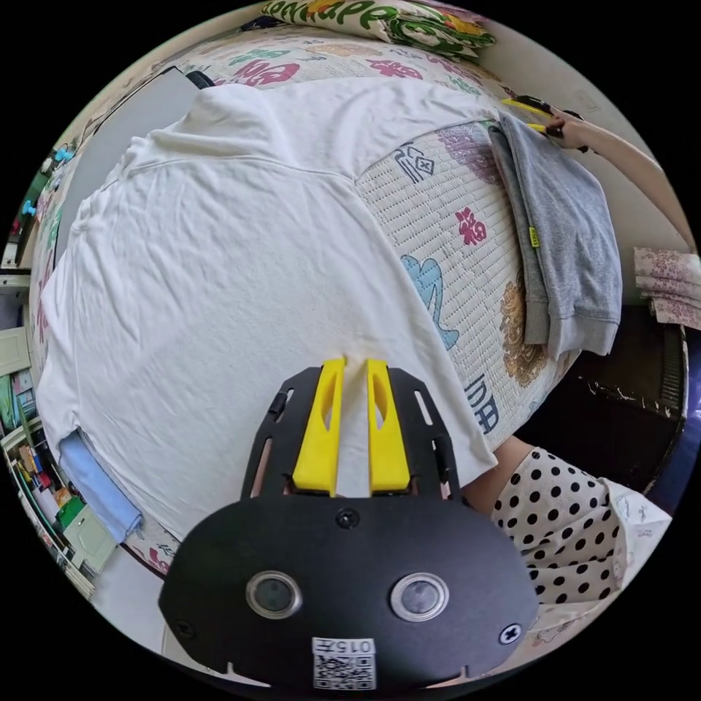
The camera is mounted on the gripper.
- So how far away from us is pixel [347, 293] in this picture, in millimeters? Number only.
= 149
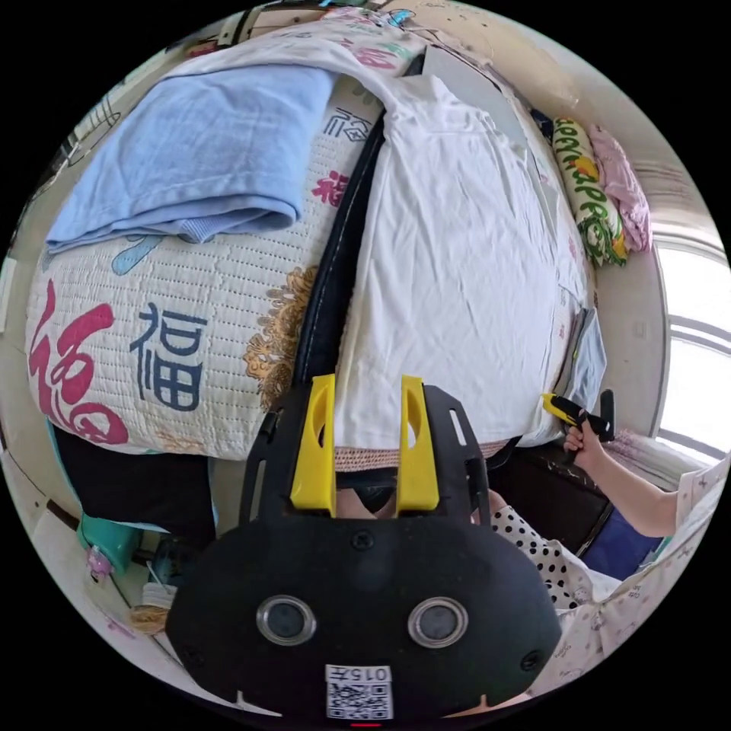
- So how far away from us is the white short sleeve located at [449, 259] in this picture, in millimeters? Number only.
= 261
